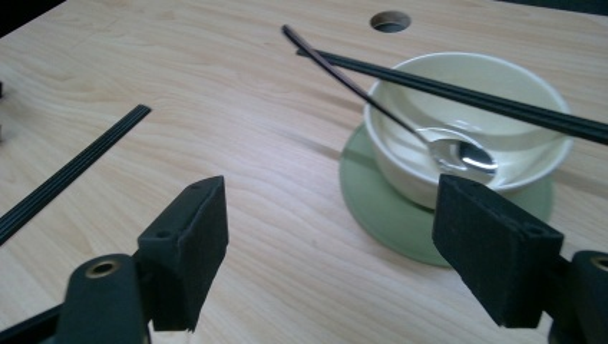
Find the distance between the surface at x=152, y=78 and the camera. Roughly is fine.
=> 0.38 meters.
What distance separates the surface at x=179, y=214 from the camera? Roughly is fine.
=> 0.07 meters.
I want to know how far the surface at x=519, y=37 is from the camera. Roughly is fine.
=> 0.34 meters.
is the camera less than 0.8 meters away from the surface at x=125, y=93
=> Yes.
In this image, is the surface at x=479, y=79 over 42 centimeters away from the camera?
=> No.
